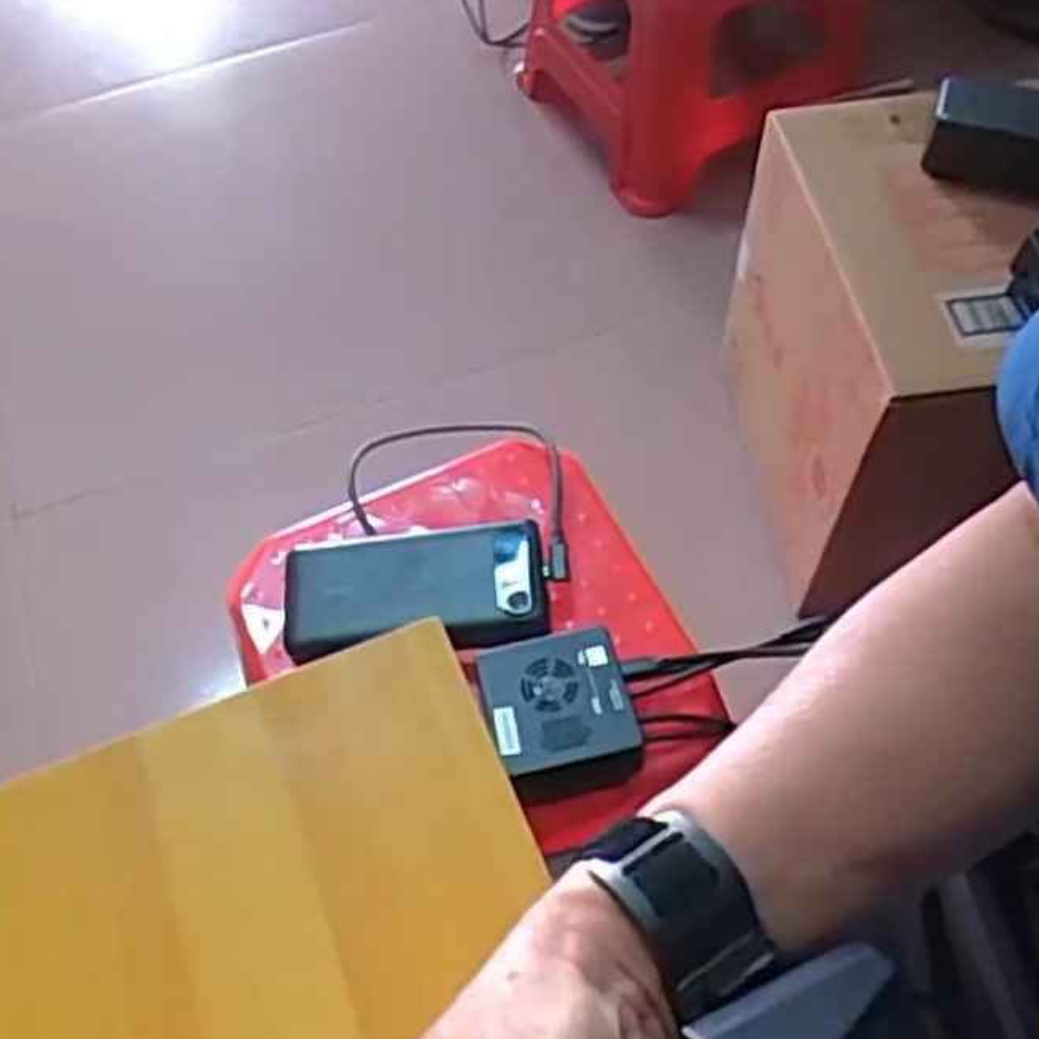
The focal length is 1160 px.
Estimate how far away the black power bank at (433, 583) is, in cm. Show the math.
Endpoints: (283, 608), (545, 579)
True size ≈ 16.0 cm
Size in the image = √((545 - 283)² + (608 - 579)²) = 264 px
Distance = focal length × true size / size in the image = 1160 × 16.0 / 264 = 70.3 cm
